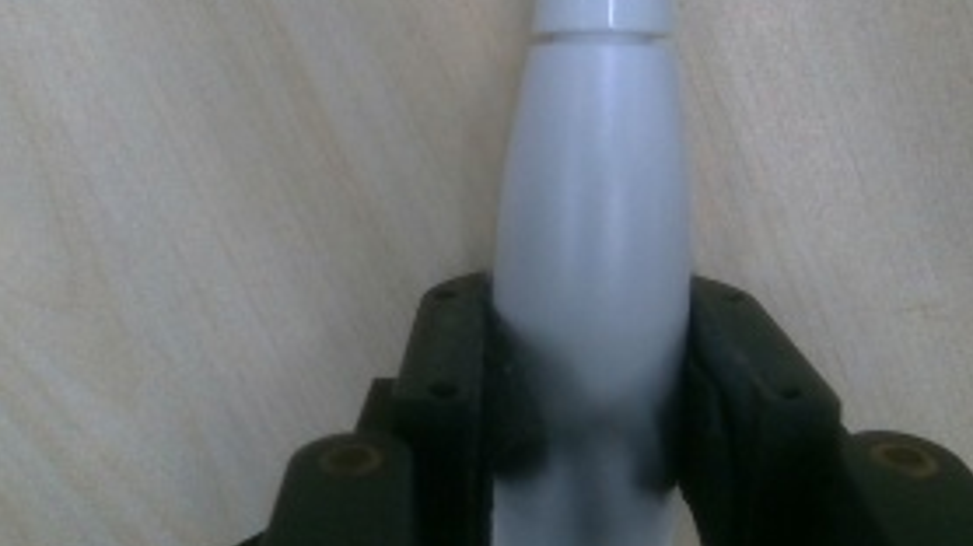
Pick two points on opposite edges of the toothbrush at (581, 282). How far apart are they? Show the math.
True size: about 2.1 cm
Edge pixels: (494, 281), (687, 285)
Size in pixels = sqrt((687 - 494)^2 + (285 - 281)^2) = 193 px
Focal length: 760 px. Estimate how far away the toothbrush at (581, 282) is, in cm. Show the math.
Depth = focal length * true size / size in pixels = 760 * 2.1 / 193 = 8.3 cm
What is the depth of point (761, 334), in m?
0.08
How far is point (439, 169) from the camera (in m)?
0.10
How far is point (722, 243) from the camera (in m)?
0.11
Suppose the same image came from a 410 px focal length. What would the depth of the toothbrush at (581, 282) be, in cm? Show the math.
Depth = focal length * true size / size in pixels = 410 * 2.1 / 193 = 4.5 cm
